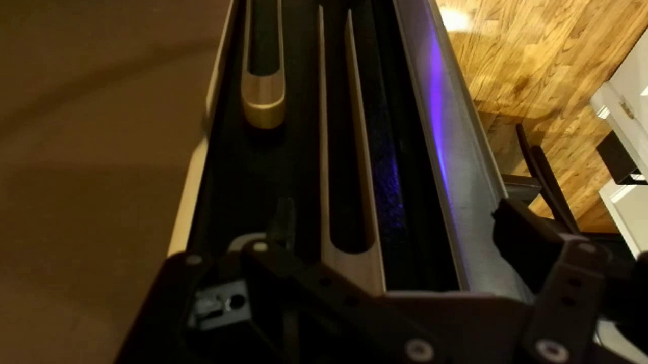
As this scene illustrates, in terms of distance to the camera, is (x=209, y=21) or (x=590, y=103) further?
(x=590, y=103)

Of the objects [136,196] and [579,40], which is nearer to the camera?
[136,196]

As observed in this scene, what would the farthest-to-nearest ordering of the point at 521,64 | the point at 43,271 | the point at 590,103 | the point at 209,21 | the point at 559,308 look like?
the point at 590,103, the point at 521,64, the point at 209,21, the point at 43,271, the point at 559,308

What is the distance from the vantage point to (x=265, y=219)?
0.622 ft

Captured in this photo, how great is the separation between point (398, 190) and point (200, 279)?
0.144m

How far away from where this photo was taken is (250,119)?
22.1cm

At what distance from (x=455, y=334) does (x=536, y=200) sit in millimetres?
2574

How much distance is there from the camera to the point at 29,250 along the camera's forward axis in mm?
149

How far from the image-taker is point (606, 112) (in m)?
2.194

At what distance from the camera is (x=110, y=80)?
0.686ft

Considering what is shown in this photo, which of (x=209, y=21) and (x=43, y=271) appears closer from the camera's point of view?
(x=43, y=271)

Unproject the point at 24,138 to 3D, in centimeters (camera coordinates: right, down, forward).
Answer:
(-14.3, -2.1, 18.0)

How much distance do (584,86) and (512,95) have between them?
1.306 ft

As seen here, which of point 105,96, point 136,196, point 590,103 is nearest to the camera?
point 136,196

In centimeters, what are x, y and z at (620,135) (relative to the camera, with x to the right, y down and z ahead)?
(168.8, -26.8, 211.8)

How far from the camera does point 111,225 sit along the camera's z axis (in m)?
0.160

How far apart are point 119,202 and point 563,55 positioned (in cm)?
231.7

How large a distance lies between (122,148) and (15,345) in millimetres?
91

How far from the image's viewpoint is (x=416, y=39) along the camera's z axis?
1.008 feet

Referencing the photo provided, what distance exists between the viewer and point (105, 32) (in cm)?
23.3

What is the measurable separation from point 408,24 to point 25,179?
0.946 ft

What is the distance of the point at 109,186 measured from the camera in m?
0.171

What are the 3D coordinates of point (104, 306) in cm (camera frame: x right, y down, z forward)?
(-8.2, 4.7, 14.0)
